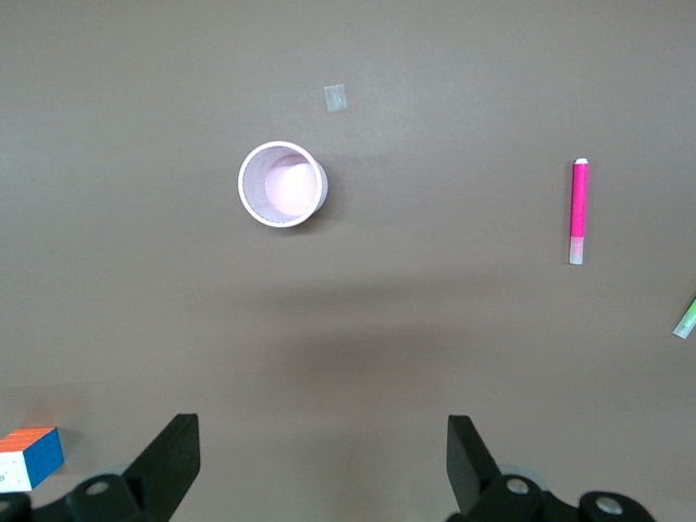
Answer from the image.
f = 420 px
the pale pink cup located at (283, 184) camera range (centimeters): 54
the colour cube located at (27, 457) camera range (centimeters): 58
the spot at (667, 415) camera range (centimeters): 57
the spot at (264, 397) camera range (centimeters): 60
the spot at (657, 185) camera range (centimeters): 52
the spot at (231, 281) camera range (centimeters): 57
